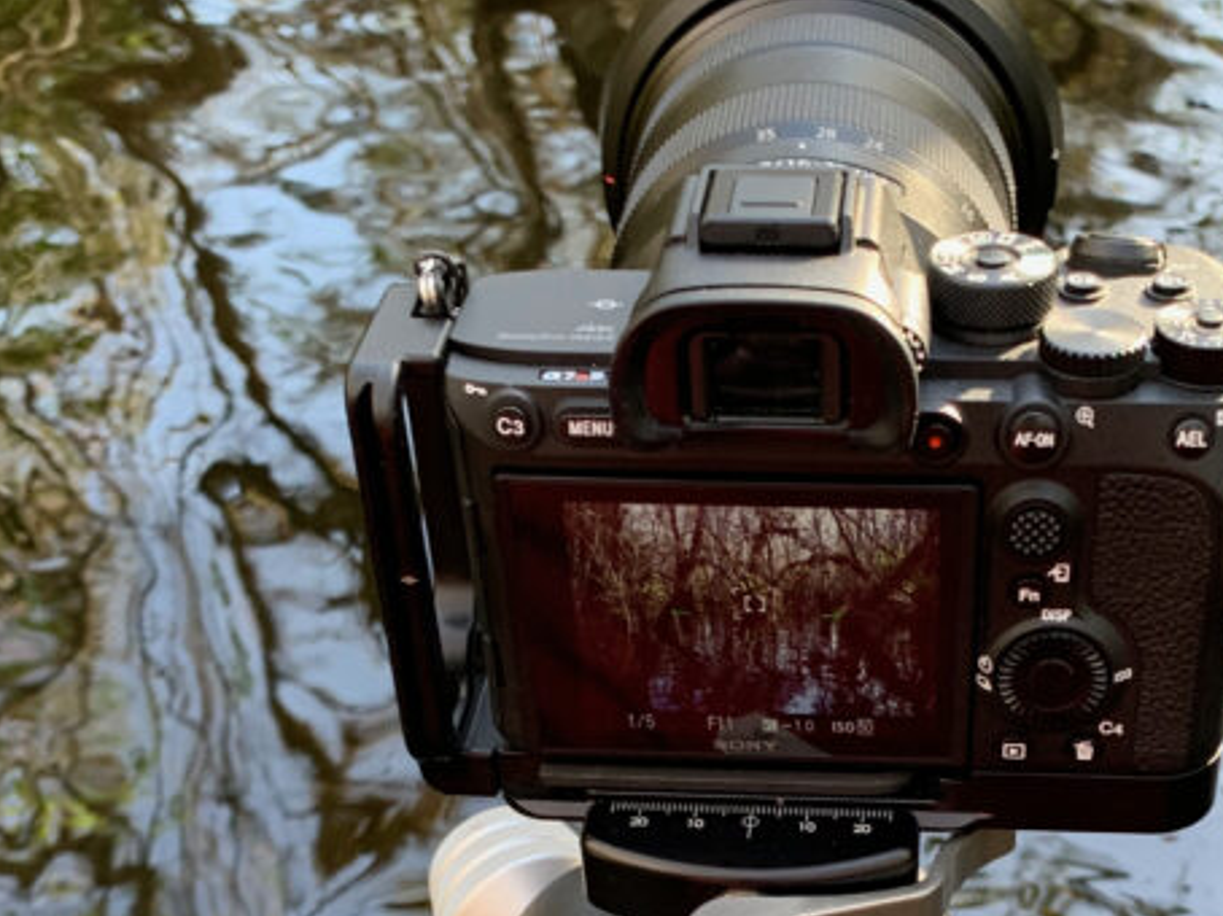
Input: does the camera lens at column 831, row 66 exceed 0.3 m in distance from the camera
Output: Yes.
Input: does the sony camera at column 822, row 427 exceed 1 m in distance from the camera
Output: No.
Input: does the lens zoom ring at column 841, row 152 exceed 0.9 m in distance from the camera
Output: No.
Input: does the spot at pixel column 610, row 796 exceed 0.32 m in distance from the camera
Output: Yes.
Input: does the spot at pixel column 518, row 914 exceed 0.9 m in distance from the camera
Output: No.
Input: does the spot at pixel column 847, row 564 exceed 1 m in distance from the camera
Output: No.
